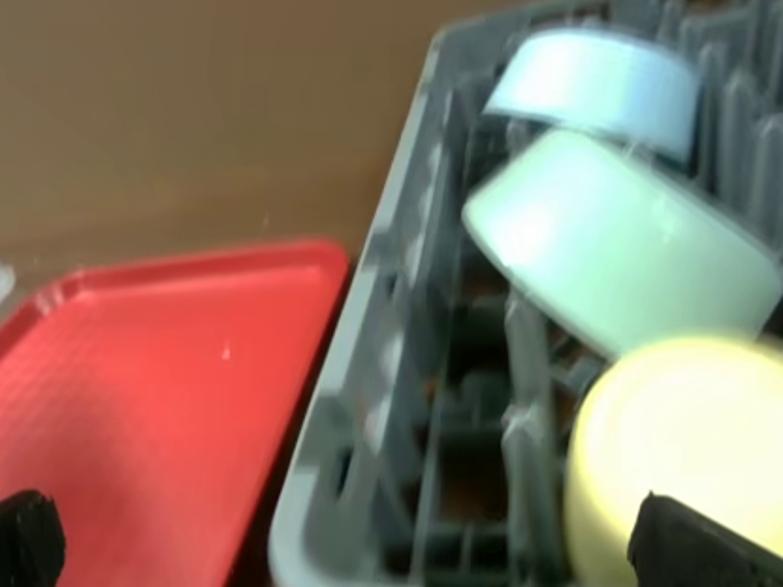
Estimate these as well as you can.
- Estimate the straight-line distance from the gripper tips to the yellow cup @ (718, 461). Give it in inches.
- Roughly 3.4 inches
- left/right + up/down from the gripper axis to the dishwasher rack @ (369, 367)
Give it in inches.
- Right 0.3 inches; down 1.5 inches
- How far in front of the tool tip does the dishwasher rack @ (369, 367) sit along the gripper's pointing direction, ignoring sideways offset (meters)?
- Roughly 0.112 meters
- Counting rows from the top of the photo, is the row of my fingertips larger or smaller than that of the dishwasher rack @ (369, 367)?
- Larger
